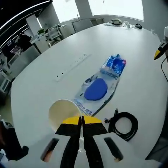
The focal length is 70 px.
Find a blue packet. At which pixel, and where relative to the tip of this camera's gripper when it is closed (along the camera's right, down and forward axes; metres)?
[115,65], offset (0.170, -0.144, 0.228)

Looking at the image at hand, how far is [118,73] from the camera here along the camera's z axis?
1.058 ft

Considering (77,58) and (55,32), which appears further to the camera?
(55,32)

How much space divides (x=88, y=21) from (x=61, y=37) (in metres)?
2.046

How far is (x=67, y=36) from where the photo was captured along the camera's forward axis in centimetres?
280.2

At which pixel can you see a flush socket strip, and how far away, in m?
(72,67), 0.433 m

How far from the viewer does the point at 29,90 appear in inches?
16.11

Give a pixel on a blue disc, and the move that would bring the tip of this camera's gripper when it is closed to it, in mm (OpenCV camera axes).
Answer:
(95,89), offset (53, -26, 172)

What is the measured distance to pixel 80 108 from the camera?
259 mm

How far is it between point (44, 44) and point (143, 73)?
316.9cm

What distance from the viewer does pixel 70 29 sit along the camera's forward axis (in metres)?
2.686

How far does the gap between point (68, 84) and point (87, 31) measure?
94.4cm

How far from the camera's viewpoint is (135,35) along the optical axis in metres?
0.602

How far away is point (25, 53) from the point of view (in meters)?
0.661

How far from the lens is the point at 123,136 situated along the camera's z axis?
171 mm

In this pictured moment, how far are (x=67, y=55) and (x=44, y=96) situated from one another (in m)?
0.353

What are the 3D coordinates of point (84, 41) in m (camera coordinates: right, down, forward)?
(0.004, -0.415, 0.637)

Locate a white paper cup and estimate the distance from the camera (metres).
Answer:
(61, 112), 0.136 metres

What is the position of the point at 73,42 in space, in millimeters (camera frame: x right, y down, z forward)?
(-102, -437, 680)

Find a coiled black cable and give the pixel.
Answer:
(123, 126)

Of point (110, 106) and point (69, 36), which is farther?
point (69, 36)

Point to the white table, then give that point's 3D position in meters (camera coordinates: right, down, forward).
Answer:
(37,87), at (-0.292, 0.026, 0.401)

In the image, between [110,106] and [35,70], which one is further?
[35,70]
